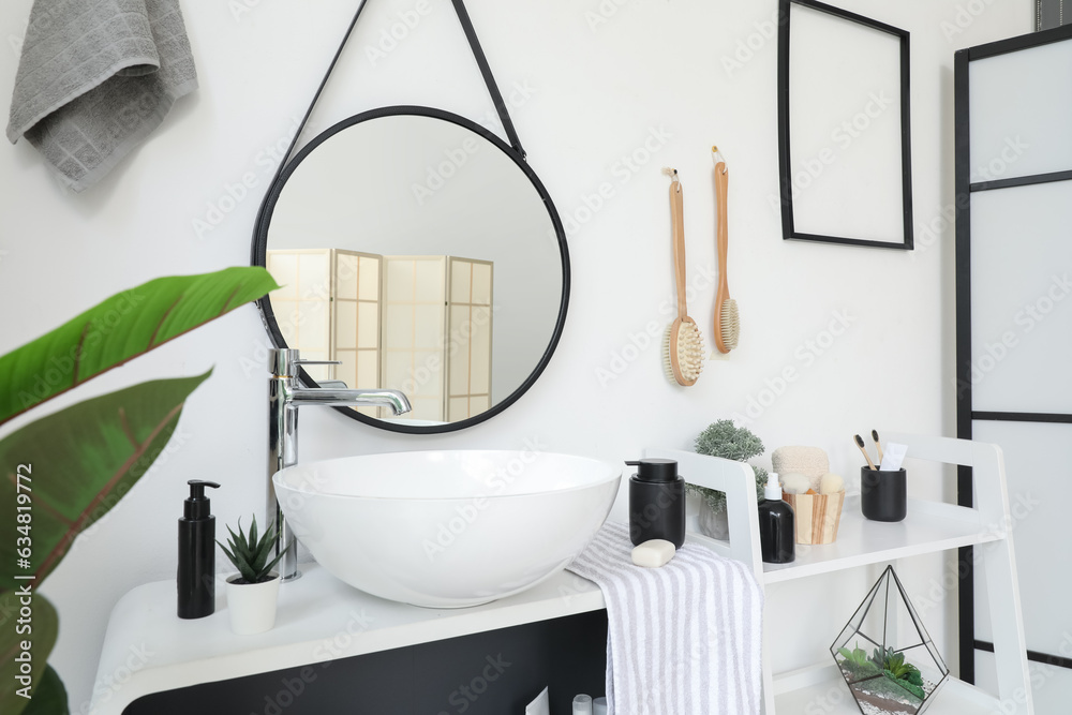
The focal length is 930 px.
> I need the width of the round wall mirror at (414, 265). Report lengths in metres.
0.52
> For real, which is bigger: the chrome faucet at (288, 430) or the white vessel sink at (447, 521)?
white vessel sink
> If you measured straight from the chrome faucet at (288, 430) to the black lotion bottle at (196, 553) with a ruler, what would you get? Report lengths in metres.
0.22
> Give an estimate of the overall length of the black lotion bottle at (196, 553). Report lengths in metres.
0.17
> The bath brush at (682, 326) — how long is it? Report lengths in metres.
0.41
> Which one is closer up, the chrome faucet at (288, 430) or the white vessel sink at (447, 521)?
white vessel sink
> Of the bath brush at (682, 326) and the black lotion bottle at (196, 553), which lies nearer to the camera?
black lotion bottle
